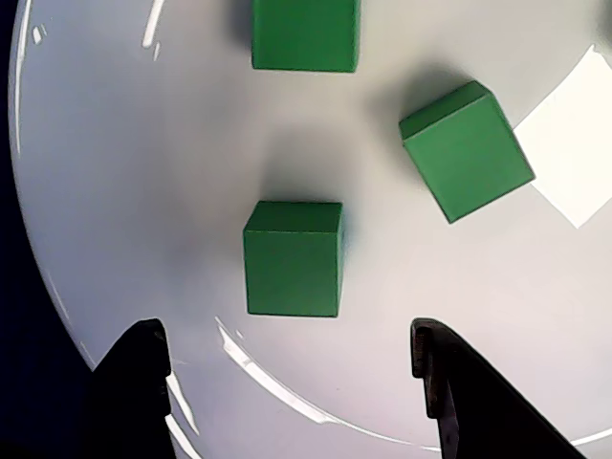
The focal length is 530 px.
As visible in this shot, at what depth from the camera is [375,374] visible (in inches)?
5.35

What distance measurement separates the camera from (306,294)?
114mm

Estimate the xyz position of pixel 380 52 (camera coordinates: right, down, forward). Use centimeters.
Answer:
(0.8, -3.9, 11.2)

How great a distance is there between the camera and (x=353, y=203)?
0.122m

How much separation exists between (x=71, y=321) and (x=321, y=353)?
75 mm

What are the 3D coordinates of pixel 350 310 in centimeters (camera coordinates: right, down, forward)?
(0.2, 2.1, 13.0)

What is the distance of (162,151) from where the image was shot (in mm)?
119

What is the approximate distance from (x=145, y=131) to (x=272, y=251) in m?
0.044

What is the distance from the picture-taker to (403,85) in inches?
4.50

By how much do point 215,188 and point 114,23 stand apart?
0.051 m

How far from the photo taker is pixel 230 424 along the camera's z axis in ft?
0.464

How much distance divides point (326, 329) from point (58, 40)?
4.16 inches

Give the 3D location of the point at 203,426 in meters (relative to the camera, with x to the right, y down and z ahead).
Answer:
(-0.042, 0.060, 0.142)

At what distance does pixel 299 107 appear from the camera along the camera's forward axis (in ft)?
0.382

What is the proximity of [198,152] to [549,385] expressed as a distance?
116 millimetres

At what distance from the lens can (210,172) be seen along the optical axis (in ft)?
0.395

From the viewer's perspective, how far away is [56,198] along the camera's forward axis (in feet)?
0.402

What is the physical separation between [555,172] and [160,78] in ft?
0.322
